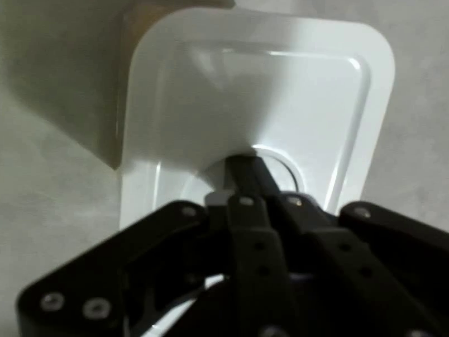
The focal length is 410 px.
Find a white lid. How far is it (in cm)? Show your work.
Pixel: (308, 96)
Edges: (125, 117), (381, 124)
Span in pixels = √((381 − 125)² + (124 − 117)²) = 256 px
True span ≈ 10.7 cm
Distance = focal length × true span / span in pixels = 410 × 10.7 / 256 = 17.1 cm
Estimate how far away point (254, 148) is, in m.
0.169
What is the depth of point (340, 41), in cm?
15.5
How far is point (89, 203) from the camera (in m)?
0.350
